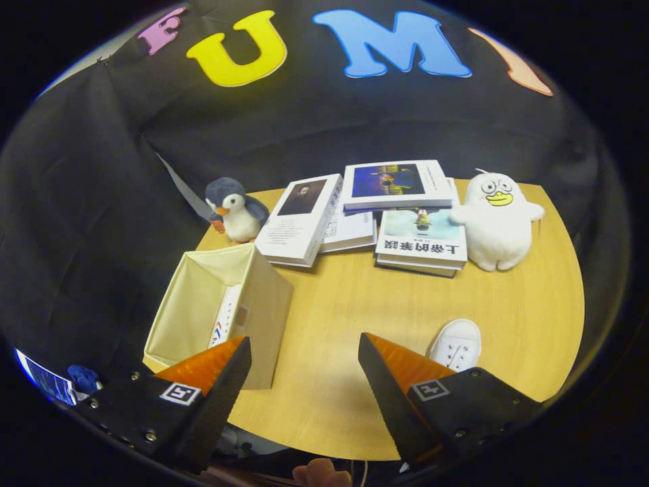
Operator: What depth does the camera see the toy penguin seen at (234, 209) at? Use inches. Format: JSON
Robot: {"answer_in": 19.3}
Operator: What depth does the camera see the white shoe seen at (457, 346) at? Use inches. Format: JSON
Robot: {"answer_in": 9.9}
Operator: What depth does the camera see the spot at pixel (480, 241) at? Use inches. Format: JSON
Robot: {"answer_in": 12.7}
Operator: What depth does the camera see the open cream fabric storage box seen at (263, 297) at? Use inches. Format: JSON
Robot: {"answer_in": 13.7}
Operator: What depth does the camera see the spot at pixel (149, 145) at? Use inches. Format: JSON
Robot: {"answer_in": 27.8}
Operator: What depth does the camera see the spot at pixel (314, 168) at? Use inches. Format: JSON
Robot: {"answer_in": 28.2}
